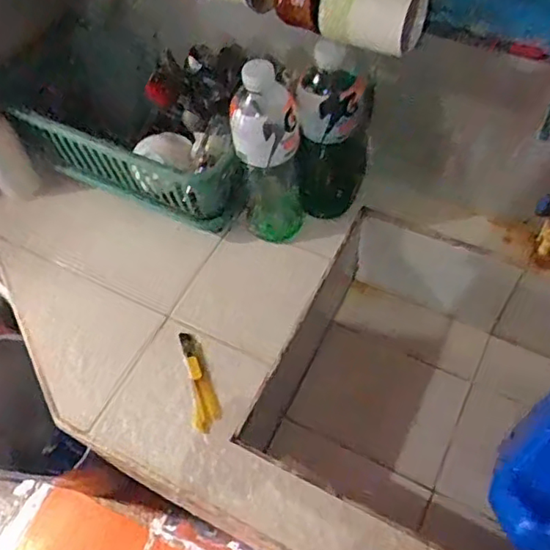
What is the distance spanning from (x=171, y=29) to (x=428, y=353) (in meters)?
0.69

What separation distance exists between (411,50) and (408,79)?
49 millimetres

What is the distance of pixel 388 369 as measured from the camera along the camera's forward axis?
1034 mm

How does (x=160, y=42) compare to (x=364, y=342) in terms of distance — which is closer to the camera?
(x=160, y=42)

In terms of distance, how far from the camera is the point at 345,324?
1074mm

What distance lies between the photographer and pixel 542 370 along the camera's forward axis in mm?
1008

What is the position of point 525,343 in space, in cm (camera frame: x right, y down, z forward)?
(44.6, 12.2, 102.9)

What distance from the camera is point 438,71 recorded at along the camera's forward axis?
761 millimetres

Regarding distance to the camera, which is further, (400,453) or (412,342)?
(412,342)

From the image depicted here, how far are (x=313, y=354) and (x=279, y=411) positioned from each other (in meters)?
0.12

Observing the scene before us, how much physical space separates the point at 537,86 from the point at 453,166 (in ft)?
0.59

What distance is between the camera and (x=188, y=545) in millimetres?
1388

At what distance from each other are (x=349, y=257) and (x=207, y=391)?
447 millimetres

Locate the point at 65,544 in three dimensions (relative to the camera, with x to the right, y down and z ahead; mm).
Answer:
(-547, 704, 1511)

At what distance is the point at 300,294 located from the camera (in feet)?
2.90

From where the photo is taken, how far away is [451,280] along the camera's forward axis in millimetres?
1006

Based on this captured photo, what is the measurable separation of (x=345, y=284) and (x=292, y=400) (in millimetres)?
250

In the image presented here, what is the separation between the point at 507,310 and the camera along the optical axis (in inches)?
39.26

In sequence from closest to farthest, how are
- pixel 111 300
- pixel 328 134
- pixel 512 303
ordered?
1. pixel 328 134
2. pixel 111 300
3. pixel 512 303

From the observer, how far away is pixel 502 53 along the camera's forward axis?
718 mm

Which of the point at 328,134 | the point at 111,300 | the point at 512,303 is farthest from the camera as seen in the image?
the point at 512,303

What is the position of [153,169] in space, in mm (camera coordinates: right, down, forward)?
(-175, -152, 832)

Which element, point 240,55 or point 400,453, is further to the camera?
point 400,453
